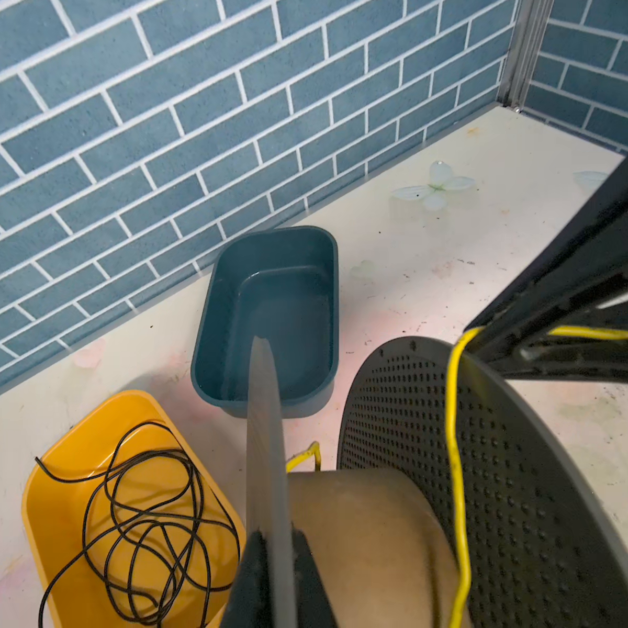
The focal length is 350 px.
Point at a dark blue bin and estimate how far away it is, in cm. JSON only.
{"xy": [275, 278], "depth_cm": 52.2}
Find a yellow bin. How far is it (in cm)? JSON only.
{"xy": [55, 502], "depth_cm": 38.6}
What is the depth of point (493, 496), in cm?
9.5
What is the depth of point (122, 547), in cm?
37.6
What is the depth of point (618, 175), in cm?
8.8
